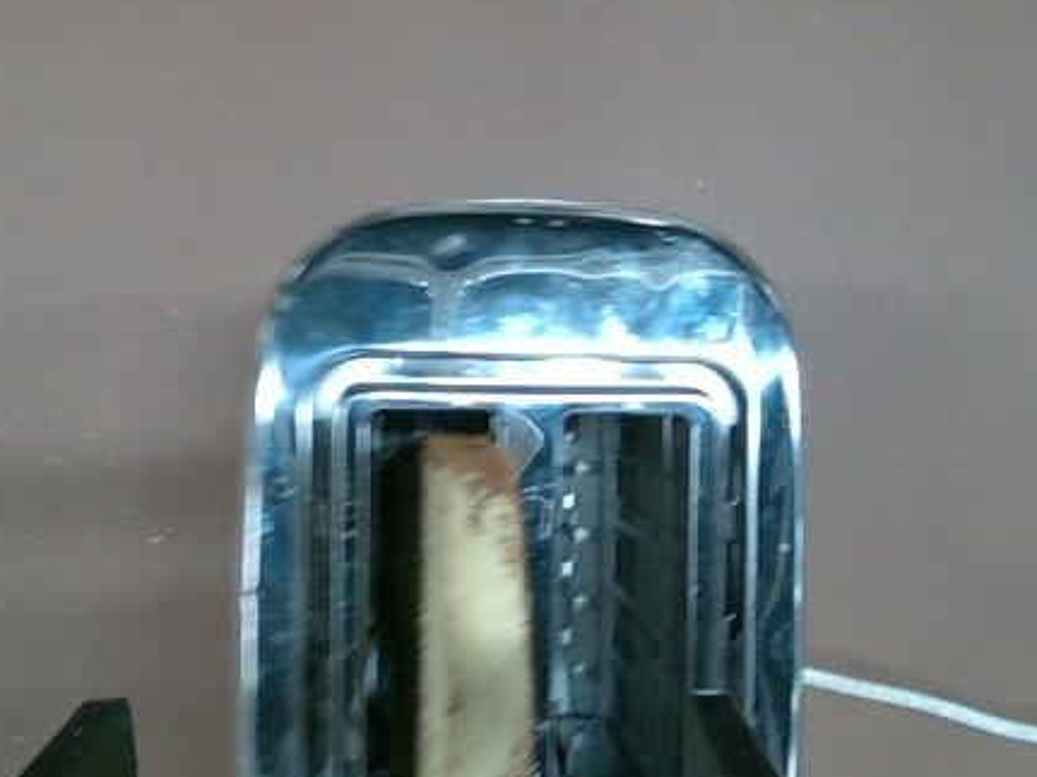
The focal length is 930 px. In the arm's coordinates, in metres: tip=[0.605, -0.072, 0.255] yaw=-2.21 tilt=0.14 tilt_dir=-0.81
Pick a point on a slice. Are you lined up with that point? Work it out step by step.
Slice: at (475, 605)
Spot straight below the gripper: (418, 632)
Error right in the picture ≈ 0.013 m
Error up in the picture ≈ 0.009 m
Picture right, in the arm's axes = (cos(yaw), sin(yaw)) = (cos(-2.21), sin(-2.21)) = (-0.597, -0.803)
Picture up, in the arm's axes = (-sin(yaw), cos(yaw)) = (0.803, -0.597)
Move = error right × picture right + error up × picture up = 0.013 × (-0.597, -0.803) + 0.009 × (0.803, -0.597) = (-0.001, -0.016) m
Goal = tip + move = (0.605, -0.072) + (-0.001, -0.016) = (0.604, -0.088) m
Length of the move = √((-0.001)² + (-0.016)²) = 0.016 m
Lined up (within 0.02 m)? 0.016 < 0.02, so yes
